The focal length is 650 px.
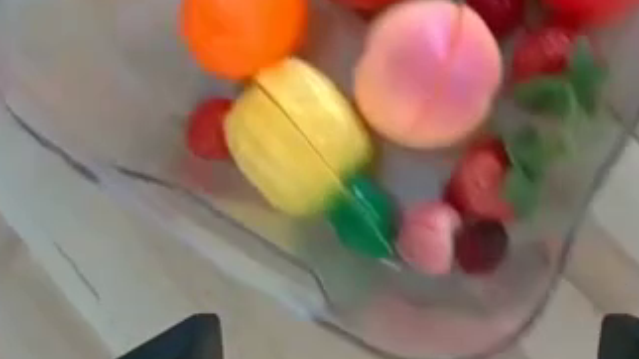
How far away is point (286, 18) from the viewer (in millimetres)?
241

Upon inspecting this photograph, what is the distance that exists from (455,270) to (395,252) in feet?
0.089

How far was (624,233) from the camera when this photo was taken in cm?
24.2

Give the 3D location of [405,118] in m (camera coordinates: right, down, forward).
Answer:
(0.030, -0.021, 0.226)

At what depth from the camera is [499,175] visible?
226mm

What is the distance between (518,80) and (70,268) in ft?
0.680

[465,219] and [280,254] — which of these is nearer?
[465,219]

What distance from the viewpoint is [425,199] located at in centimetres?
26.0

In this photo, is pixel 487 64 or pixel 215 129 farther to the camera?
pixel 215 129

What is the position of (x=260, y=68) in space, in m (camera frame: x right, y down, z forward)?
(-0.021, -0.040, 0.245)

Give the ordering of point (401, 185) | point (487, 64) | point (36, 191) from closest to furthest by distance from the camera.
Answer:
1. point (487, 64)
2. point (401, 185)
3. point (36, 191)

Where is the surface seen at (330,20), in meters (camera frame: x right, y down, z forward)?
(0.005, -0.065, 0.276)

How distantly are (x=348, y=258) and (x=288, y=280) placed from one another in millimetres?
27

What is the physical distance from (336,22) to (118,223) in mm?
129

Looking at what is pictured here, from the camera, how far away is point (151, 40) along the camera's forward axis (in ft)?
0.976

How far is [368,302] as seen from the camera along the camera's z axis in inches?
10.34

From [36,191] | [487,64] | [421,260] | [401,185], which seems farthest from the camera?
[36,191]

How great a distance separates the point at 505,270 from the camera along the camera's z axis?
25.1cm

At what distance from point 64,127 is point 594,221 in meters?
0.232

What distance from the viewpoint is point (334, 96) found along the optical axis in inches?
9.24

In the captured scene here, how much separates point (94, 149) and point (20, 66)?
5.4cm

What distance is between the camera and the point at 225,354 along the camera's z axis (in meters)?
0.274

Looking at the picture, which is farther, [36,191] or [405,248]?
[36,191]
